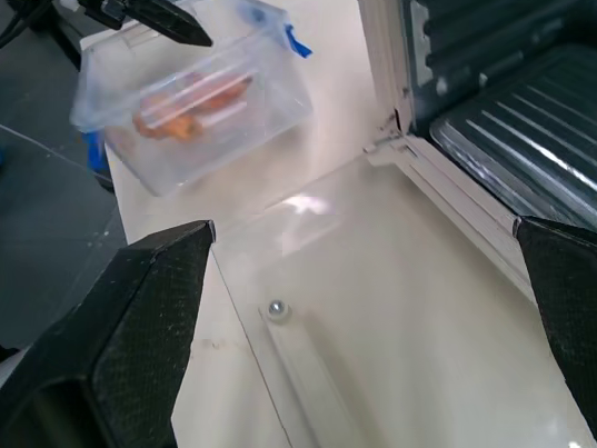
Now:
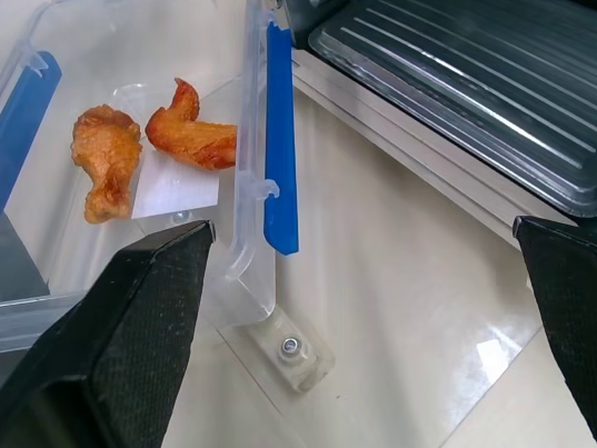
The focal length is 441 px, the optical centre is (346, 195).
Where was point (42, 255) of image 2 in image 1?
hidden
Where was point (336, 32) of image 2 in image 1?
[460, 125]
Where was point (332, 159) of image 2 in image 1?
[439, 258]
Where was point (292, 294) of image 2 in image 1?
[376, 408]
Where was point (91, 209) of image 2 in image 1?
hidden
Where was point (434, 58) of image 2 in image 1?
[567, 167]
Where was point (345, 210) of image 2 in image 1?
[445, 321]
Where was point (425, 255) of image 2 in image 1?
[531, 397]
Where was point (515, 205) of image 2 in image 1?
out of view
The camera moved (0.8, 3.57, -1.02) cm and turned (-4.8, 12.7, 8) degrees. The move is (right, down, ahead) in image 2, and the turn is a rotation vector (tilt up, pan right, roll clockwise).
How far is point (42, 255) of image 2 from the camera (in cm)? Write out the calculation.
Match in image 1: hidden, so can't triangulate
Depth by eye ≈ 27.4 cm
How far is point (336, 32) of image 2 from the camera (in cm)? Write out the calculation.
Match in image 1: (460, 125)
Lens distortion: small
Without the rotation = (460, 125) rotated by (4.8, -12.7, -8) degrees = (348, 81)
Shift in y = 81 - 32 = 49 px
Pixels from centre = 81 - 195 = -114 px
Depth = (focal length * move down - pixels from centre * move ahead) / shift = (441 * 3.57 - (-114) * (-1.02)) / 49 = (1574.37 - 116.28) / 49 = 1458.09 / 49 = 29.8 cm
